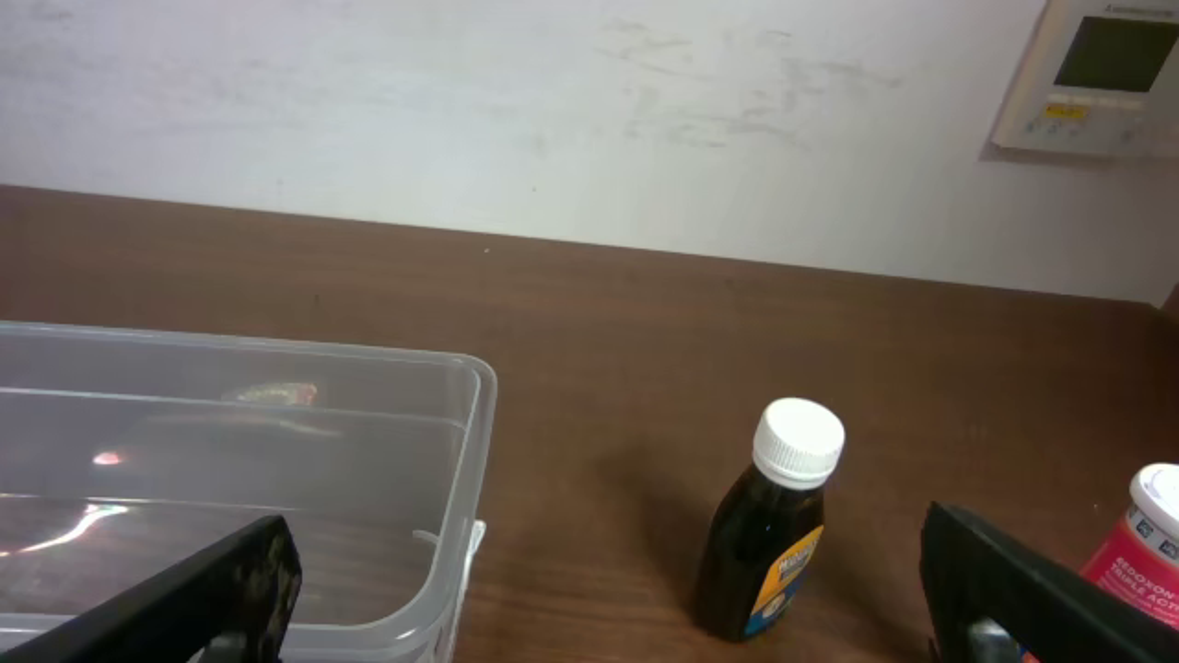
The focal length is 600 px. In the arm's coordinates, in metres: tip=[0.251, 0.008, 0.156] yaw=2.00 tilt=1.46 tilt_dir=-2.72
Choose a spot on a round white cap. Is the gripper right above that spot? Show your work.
Round white cap: at (1155, 479)
Spot straight below the gripper: below the image
Offset right in the image ≈ 0.164 m
Offset up in the image ≈ 0.060 m
Image right, in the arm's axes = (cos(yaw), sin(yaw)) = (cos(2.00), sin(2.00)) = (-0.416, 0.909)
Image up, in the arm's axes = (-sin(yaw), cos(yaw)) = (-0.909, -0.416)
Move = offset right × image right + offset up × image up = 0.164 × (-0.416, 0.909) + 0.060 × (-0.909, -0.416) = (-0.123, 0.124) m
Goal = tip + move = (0.251, 0.008) + (-0.123, 0.124) = (0.128, 0.132) m
Length of the move = √((-0.123)² + 0.124²) = 0.175 m
Lined up (within 0.02 m)? 0.175 ≥ 0.02, so no
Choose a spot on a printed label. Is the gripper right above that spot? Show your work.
Printed label: at (783, 573)
Spot straight below the gripper: below the image
Offset right in the image ≈ 0.090 m
Offset up in the image ≈ 0.092 m
Image right, in the arm's axes = (cos(yaw), sin(yaw)) = (cos(2.00), sin(2.00)) = (-0.416, 0.909)
Image up, in the arm's axes = (-sin(yaw), cos(yaw)) = (-0.909, -0.416)
Move = offset right × image right + offset up × image up = 0.090 × (-0.416, 0.909) + 0.092 × (-0.909, -0.416) = (-0.121, 0.044) m
Goal = tip + move = (0.251, 0.008) + (-0.121, 0.044) = (0.130, 0.052) m
Length of the move = √((-0.121)² + 0.044²) = 0.129 m
Lined up (within 0.02 m)? 0.129 ≥ 0.02, so no
